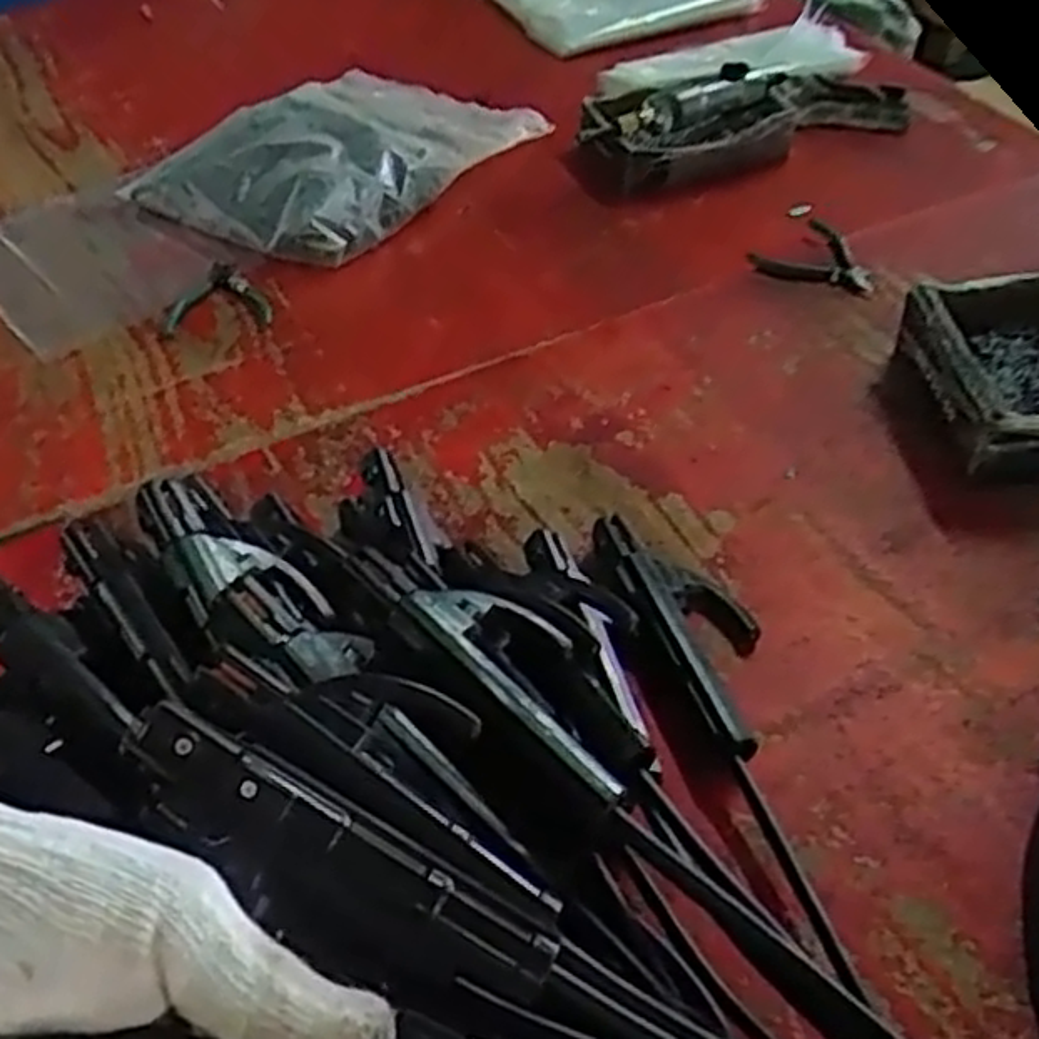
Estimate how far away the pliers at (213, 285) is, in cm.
100.2
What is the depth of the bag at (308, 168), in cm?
115.8
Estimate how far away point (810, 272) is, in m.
0.98
